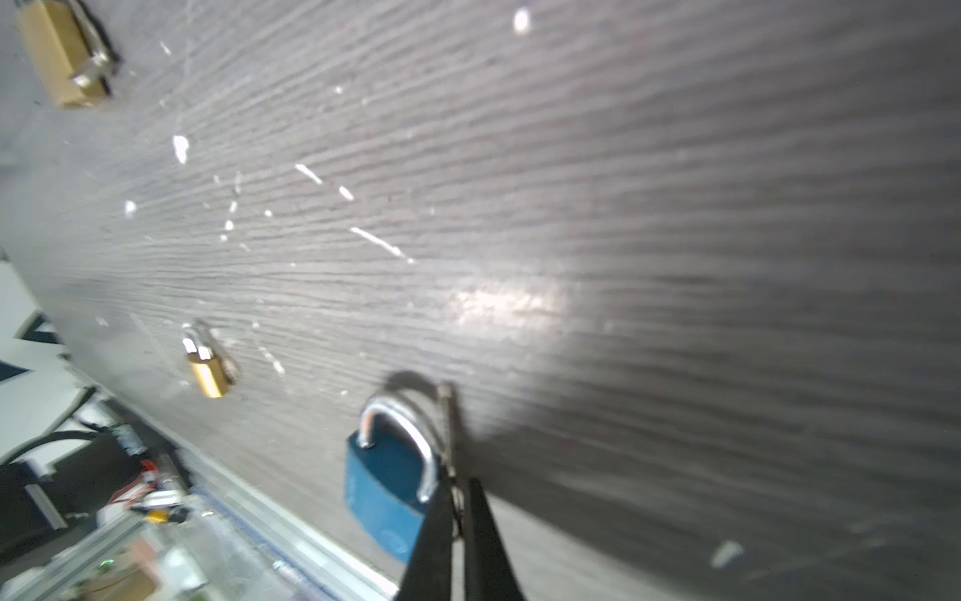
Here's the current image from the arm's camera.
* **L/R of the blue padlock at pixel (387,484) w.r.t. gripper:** Left
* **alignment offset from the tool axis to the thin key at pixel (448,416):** Left by 2 mm; up by 18 mm
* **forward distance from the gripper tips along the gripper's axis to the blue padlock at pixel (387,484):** 7 mm
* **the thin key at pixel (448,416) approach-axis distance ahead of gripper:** 10 mm
